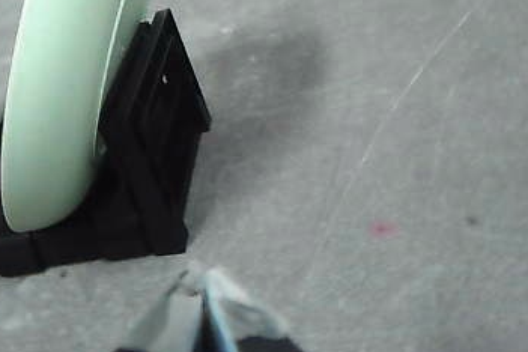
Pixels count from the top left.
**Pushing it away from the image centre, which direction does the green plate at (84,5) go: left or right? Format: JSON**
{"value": "left"}

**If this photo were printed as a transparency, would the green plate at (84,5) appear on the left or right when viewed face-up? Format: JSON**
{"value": "left"}

